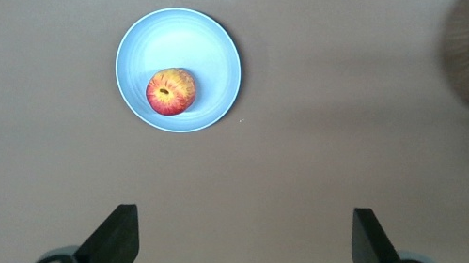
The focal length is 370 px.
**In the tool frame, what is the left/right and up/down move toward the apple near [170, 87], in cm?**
left: 13.6, up: 3.4

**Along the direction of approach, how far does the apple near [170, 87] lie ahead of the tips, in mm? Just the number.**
378

